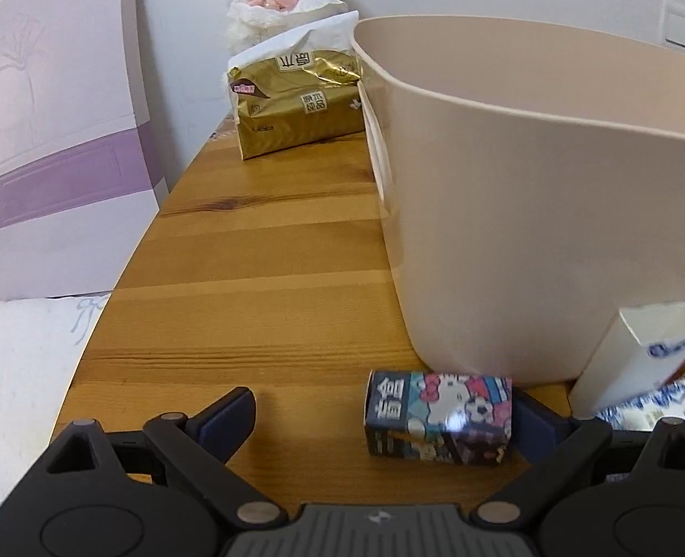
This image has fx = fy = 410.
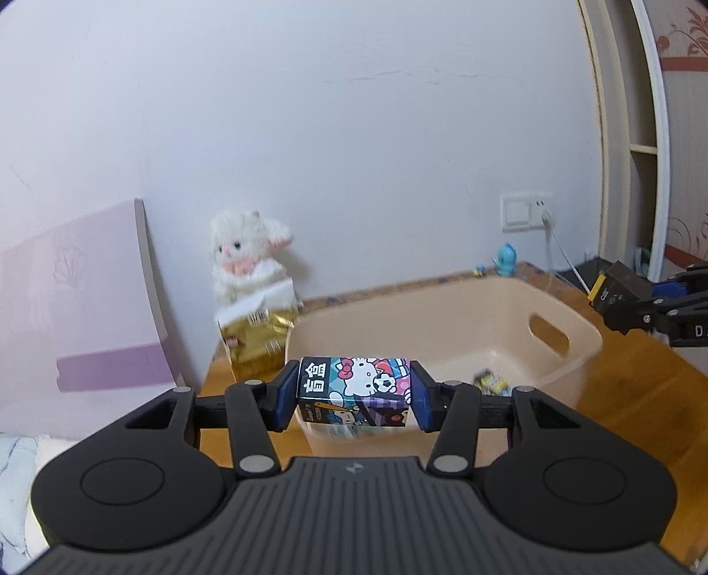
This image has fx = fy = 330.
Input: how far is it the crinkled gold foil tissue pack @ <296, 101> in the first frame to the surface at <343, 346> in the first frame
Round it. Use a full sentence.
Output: The 3D distance between the crinkled gold foil tissue pack @ <296, 101> in the first frame and the surface at <343, 346> in the first frame comes to 0.24 meters.
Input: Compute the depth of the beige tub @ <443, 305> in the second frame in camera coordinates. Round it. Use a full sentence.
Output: The estimated depth of the beige tub @ <443, 305> in the second frame from the camera is 0.41 meters.
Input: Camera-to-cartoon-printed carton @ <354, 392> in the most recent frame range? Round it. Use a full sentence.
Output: The estimated depth of the cartoon-printed carton @ <354, 392> in the most recent frame from the camera is 0.13 meters.
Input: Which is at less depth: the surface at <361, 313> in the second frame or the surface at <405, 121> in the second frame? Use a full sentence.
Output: In the comparison between the surface at <361, 313> in the second frame and the surface at <405, 121> in the second frame, the closer to the camera is the surface at <361, 313> in the second frame.
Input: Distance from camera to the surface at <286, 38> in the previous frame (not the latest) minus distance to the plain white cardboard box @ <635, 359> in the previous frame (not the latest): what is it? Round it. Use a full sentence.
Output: The range offset of the surface at <286, 38> in the previous frame (not the latest) beyond the plain white cardboard box @ <635, 359> in the previous frame (not the latest) is 0.24 meters.
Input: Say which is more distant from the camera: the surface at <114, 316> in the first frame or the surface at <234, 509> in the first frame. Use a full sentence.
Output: Of the surface at <114, 316> in the first frame and the surface at <234, 509> in the first frame, the camera is farther from the surface at <114, 316> in the first frame.
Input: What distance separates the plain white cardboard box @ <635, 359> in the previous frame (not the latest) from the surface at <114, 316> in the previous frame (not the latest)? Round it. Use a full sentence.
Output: Between the plain white cardboard box @ <635, 359> in the previous frame (not the latest) and the surface at <114, 316> in the previous frame (not the latest), the distance is 0.26 meters.
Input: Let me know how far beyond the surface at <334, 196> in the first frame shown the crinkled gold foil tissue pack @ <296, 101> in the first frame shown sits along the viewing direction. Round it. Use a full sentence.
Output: Depth-wise, the crinkled gold foil tissue pack @ <296, 101> in the first frame shown exceeds the surface at <334, 196> in the first frame shown by 0.05 meters.
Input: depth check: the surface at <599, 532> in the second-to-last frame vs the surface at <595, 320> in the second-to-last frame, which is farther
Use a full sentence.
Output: Between the surface at <599, 532> in the second-to-last frame and the surface at <595, 320> in the second-to-last frame, the one lying at greater depth is the surface at <595, 320> in the second-to-last frame.
